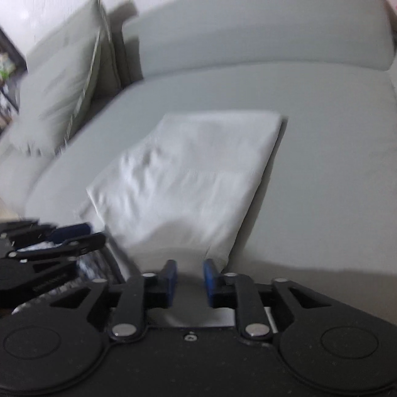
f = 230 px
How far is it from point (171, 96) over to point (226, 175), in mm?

Best guess: 342 millimetres.

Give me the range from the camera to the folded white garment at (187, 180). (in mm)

292 millimetres, roughly.

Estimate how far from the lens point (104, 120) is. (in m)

The depth is 0.589 metres.

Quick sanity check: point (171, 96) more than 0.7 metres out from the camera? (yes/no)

No

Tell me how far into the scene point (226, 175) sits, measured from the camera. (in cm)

Estimated at 27.6 centimetres.

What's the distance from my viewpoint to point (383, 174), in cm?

Roughly 20.1 centimetres.

